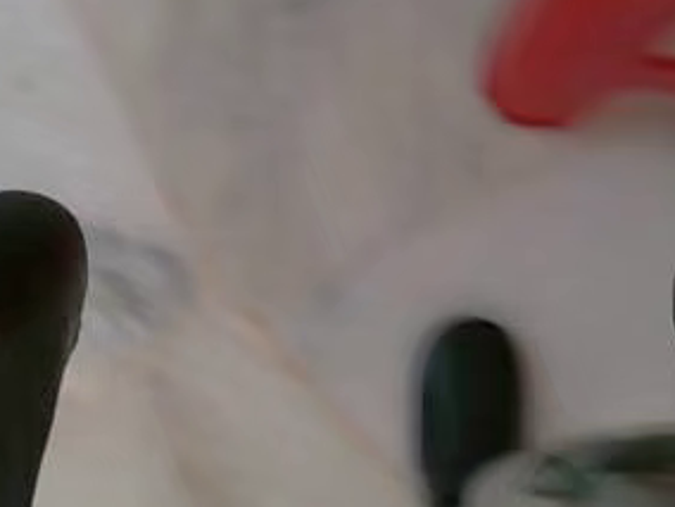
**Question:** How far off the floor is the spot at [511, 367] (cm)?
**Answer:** 1.6 cm

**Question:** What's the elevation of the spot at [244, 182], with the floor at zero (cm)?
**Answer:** 0.0 cm

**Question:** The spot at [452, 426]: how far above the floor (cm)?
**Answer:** 3.3 cm

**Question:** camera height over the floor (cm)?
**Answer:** 63.4 cm

